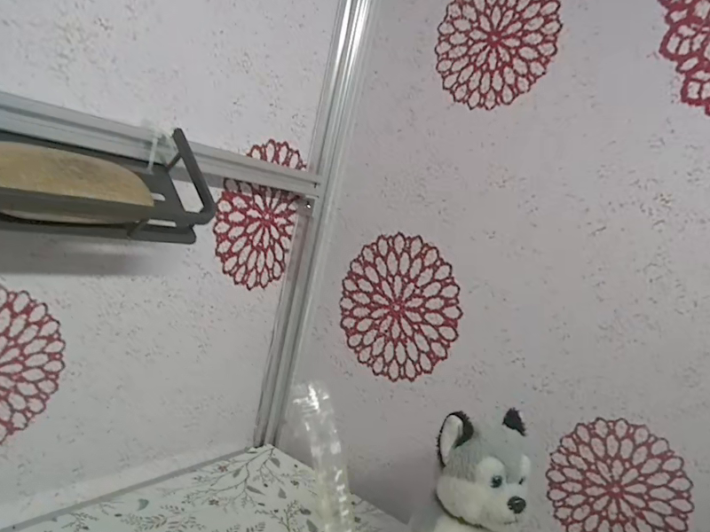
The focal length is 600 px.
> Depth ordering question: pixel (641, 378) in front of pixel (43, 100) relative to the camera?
No.
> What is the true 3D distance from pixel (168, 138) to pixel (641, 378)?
Roughly 24.0 inches.
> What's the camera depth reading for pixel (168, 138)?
Roughly 27.0 inches.
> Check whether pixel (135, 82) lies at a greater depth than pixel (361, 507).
No.
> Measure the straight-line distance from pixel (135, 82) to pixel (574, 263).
Roughly 21.6 inches.
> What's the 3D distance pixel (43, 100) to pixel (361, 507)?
Roughly 24.4 inches.
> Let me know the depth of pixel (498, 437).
Roughly 25.1 inches.
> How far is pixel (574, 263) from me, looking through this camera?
Roughly 30.0 inches.
